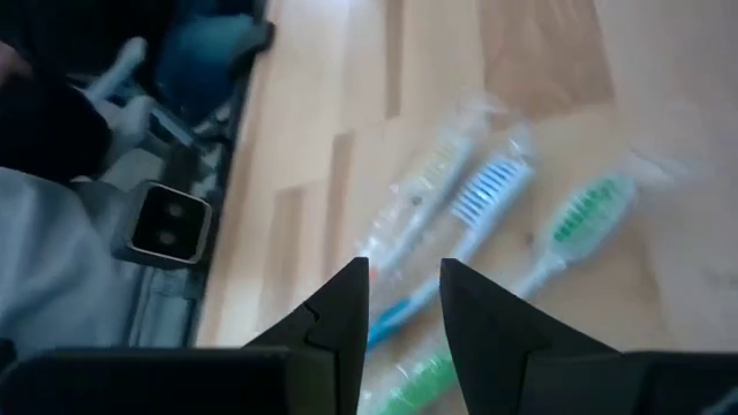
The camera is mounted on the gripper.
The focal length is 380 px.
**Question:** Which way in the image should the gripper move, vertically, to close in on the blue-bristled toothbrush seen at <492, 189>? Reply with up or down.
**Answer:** up

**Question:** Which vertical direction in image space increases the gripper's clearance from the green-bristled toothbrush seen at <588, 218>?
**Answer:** down

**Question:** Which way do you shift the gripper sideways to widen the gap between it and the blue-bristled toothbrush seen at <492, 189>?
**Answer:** left

